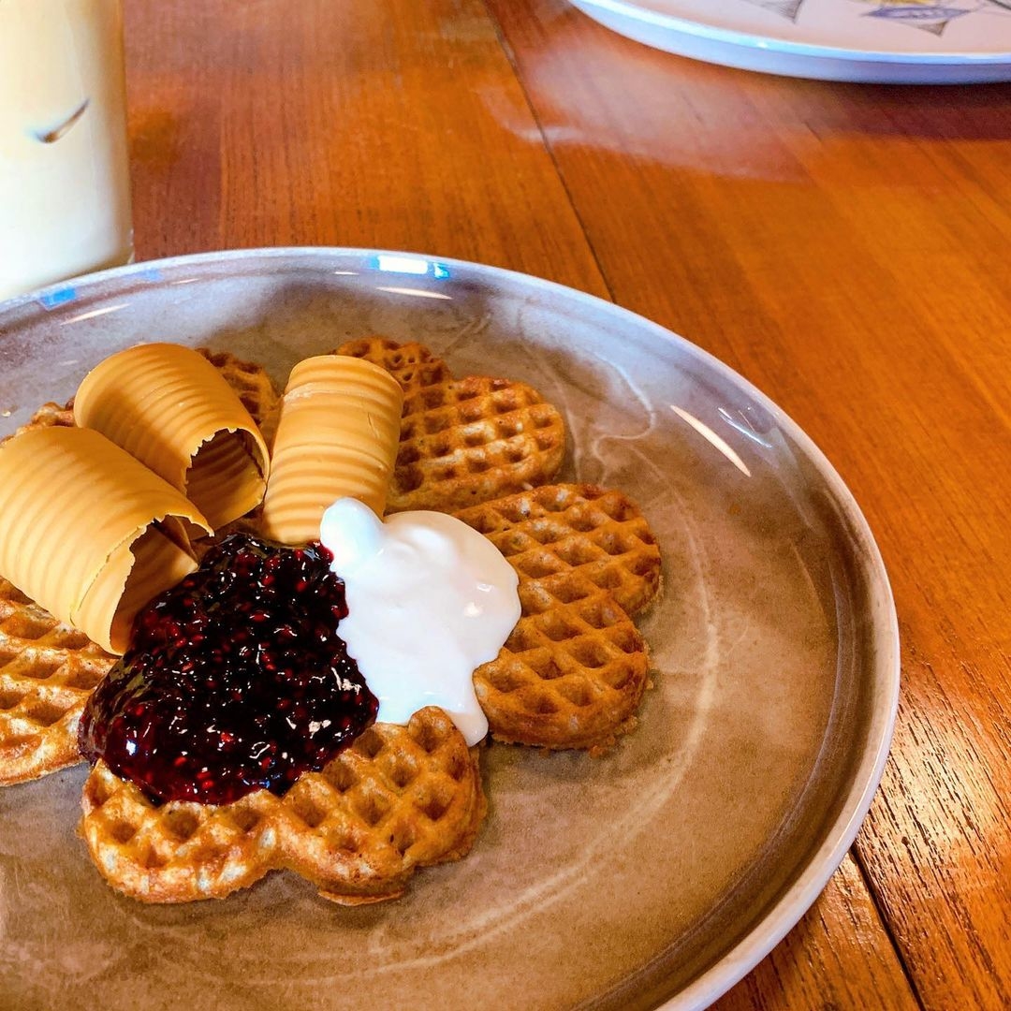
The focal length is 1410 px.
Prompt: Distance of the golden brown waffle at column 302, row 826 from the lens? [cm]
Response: 28.6

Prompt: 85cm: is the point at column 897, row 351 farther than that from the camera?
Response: No.

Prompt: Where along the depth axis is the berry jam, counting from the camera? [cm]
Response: 29.0

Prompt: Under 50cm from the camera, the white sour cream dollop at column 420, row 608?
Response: Yes.

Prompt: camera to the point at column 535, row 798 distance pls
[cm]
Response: 29.8

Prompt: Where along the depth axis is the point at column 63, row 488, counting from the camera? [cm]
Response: 30.9

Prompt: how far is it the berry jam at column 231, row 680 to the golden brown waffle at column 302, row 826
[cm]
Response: 3.3

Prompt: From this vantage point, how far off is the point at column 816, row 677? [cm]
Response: 31.4

